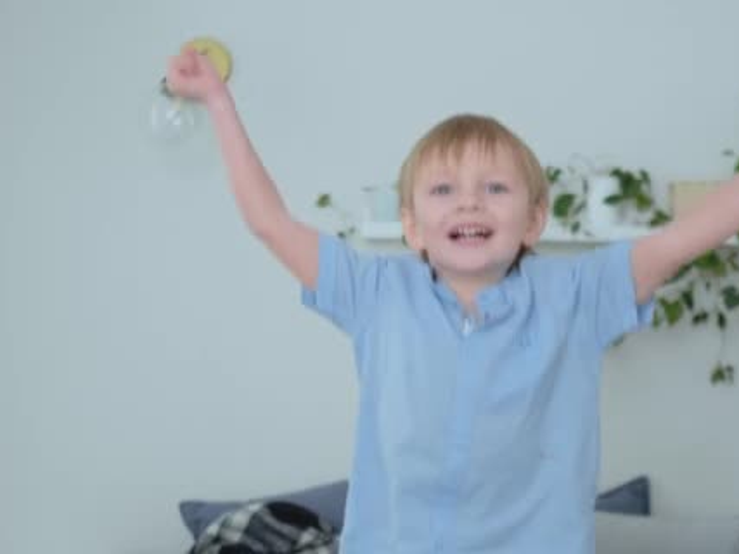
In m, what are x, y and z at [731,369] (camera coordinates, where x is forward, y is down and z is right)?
(2.31, 0.22, 0.85)

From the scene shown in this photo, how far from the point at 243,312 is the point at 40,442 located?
1.96 ft

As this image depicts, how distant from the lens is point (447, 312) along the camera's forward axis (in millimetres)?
1175

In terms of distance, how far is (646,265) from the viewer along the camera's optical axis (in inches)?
45.4

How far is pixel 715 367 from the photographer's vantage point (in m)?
2.34

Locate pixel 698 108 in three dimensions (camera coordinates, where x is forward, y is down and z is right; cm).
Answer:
(236, -41, 79)

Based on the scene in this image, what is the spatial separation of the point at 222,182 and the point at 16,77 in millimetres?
584

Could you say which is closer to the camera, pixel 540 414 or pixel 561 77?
pixel 540 414

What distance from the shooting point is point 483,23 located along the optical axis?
243 centimetres

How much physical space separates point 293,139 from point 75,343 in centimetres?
74

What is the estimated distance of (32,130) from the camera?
8.17 ft

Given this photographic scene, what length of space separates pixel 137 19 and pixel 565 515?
6.03ft

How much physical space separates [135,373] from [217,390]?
0.68 feet

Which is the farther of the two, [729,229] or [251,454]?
[251,454]

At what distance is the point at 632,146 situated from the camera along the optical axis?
237 cm

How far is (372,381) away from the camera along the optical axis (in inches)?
46.6

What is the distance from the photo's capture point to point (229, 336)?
245 cm

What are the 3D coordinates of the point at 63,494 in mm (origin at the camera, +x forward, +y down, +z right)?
(2475, 538, -758)

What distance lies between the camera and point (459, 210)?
1165 mm

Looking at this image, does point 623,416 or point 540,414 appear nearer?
point 540,414

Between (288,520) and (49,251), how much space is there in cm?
94
